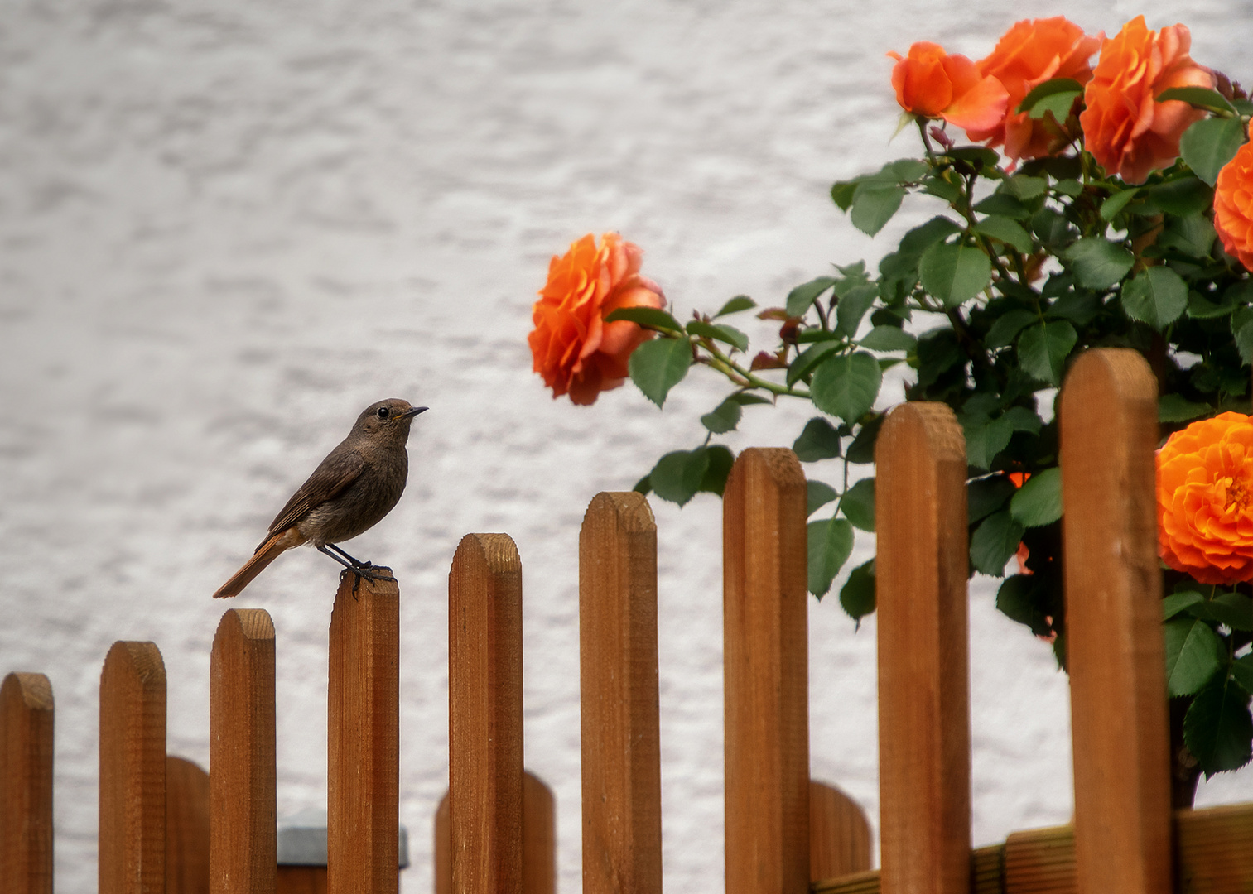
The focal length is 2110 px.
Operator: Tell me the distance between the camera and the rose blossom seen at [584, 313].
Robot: Close to 1.02 m.
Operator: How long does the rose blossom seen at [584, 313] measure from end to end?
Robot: It measures roughly 0.08 m.
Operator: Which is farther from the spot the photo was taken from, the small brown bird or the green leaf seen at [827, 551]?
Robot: That's the small brown bird.
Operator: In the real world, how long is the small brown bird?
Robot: 0.16 m.
